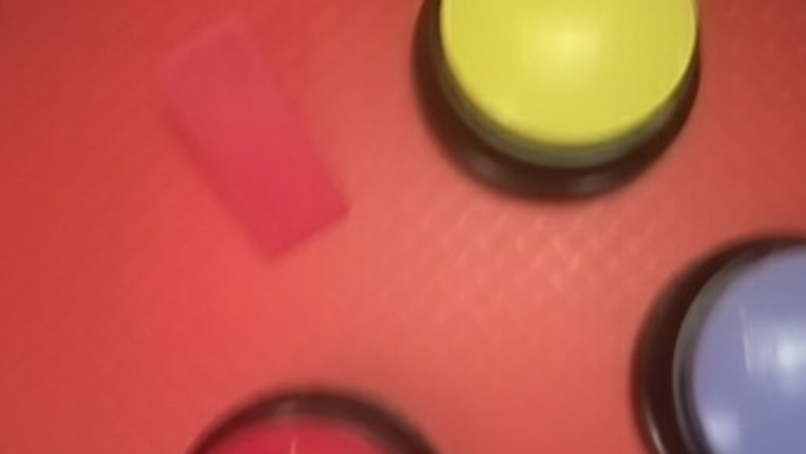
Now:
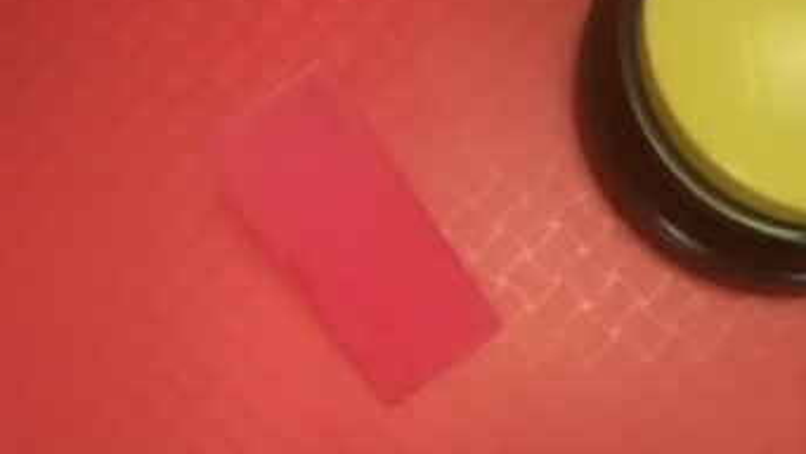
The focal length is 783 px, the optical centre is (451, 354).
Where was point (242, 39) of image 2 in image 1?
[189, 2]
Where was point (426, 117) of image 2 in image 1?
[311, 66]
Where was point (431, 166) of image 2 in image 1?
[311, 100]
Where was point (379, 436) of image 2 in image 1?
[258, 281]
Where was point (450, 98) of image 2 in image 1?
[328, 54]
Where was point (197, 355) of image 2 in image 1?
[136, 218]
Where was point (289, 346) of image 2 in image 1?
[201, 215]
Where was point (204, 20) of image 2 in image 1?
out of view
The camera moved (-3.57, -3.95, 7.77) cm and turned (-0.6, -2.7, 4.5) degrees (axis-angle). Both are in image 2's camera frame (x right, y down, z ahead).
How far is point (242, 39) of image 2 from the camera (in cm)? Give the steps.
In image 1: (189, 2)
Lens distortion: too large to triangulate
Depth by eye ≈ 18.2 cm
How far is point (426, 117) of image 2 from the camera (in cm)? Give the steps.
In image 1: (311, 66)
Lens distortion: small
Without the rotation = (311, 66) rotated by (0.6, 2.7, -4.5) degrees = (326, 69)
Disparity in x = 326 - 426 = -100 px
Pixels from centre = 326 - 451 = -125 px
Depth = (focal length * move right - pixels from centre * move ahead) / disparity = (783 * (-3.57) - (-125) * 7.77) / (-100) = (-2795.31 - (-971.25)) / (-100) = -1824.06 / (-100) = 18.2 cm
